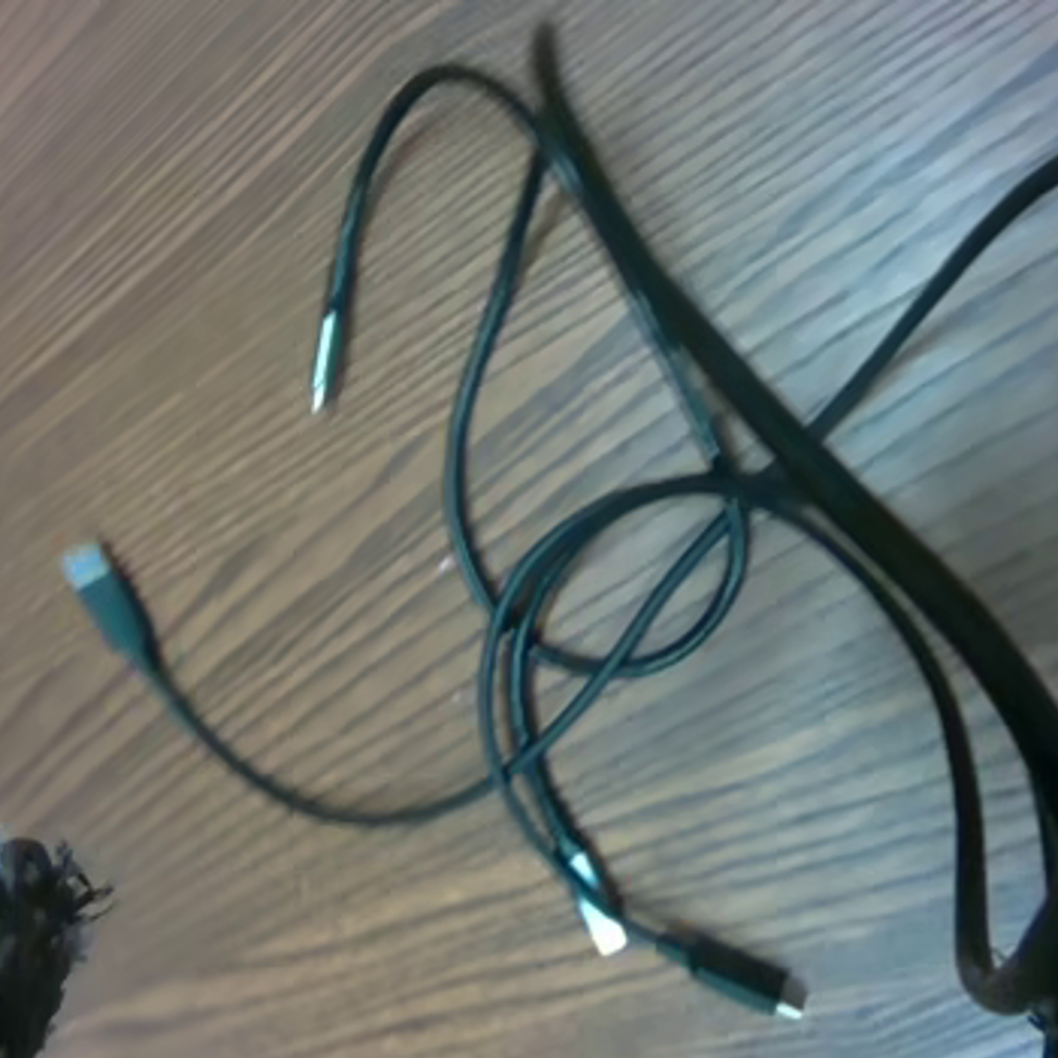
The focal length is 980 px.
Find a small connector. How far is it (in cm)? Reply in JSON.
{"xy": [720, 965], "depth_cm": 26.9}
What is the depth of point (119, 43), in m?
0.32
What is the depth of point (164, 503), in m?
0.33
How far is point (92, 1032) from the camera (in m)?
0.36
